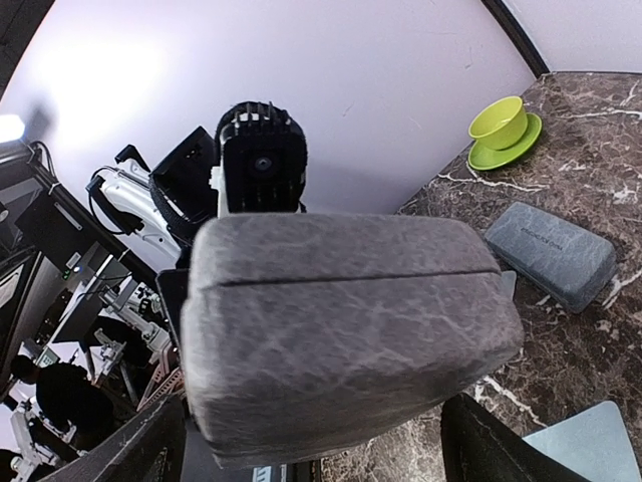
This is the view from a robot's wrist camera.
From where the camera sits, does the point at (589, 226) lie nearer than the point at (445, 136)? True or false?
True
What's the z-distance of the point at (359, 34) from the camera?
23.6 inches.
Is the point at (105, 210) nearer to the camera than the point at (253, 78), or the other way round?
The nearer one is the point at (105, 210).
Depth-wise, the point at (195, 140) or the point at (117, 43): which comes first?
the point at (195, 140)
